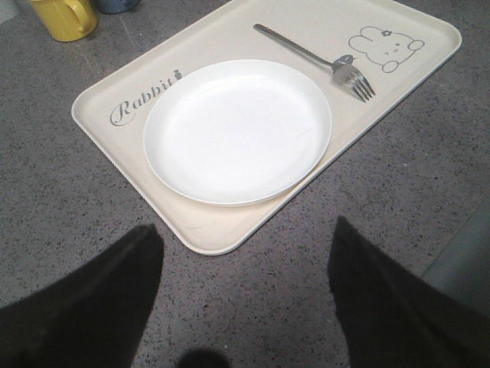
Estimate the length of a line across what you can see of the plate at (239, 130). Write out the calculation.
Physical span ~ 18.1 cm
Edge pixels: (144, 133), (330, 133)
Span in the image = 330 - 144 = 186 px
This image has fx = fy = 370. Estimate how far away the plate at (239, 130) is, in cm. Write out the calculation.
Distance from the camera = focal length * physical span / span in the image = 370 * 18.1 / 186 = 36.0 cm
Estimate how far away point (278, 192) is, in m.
0.32
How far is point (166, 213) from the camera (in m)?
0.33
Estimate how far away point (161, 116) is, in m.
0.39
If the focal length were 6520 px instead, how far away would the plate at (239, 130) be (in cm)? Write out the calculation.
Distance from the camera = focal length * physical span / span in the image = 6520 * 18.1 / 186 = 634.5 cm
